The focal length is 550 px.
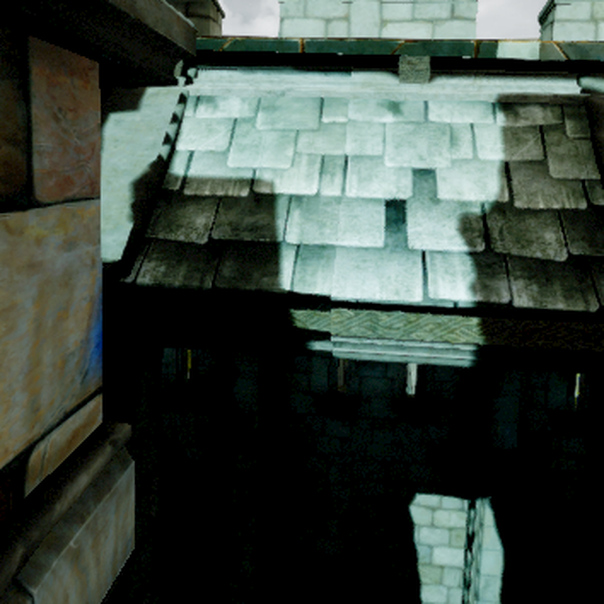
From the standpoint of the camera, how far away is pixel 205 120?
3965mm

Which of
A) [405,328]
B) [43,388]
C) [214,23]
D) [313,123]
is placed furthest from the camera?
[214,23]

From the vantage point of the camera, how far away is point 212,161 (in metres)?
3.81

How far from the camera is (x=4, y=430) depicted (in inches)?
69.7

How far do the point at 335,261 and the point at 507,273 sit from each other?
102cm

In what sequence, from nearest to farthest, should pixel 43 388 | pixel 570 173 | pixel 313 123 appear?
pixel 43 388 → pixel 570 173 → pixel 313 123

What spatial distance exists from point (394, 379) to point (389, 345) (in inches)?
172

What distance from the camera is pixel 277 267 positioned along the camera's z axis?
10.9 ft

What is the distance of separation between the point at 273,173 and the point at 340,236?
2.37 ft

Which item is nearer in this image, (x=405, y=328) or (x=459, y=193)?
(x=405, y=328)

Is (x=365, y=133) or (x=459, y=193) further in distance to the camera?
(x=365, y=133)

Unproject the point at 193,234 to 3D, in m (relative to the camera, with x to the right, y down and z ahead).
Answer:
(-0.69, -0.45, 3.50)

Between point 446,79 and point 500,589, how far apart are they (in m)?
6.95

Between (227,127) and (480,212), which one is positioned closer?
(480,212)

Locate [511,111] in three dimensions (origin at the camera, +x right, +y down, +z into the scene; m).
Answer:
(1.51, -1.38, 3.73)

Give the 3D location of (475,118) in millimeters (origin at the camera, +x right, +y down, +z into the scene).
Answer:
(1249, -1329, 3733)

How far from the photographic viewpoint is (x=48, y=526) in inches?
72.5

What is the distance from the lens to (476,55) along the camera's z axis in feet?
12.4

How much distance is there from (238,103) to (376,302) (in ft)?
6.22

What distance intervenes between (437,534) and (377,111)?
6.43 m

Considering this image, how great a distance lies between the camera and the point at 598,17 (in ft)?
20.2

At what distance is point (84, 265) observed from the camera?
2116mm

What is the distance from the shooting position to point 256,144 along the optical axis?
3831 millimetres
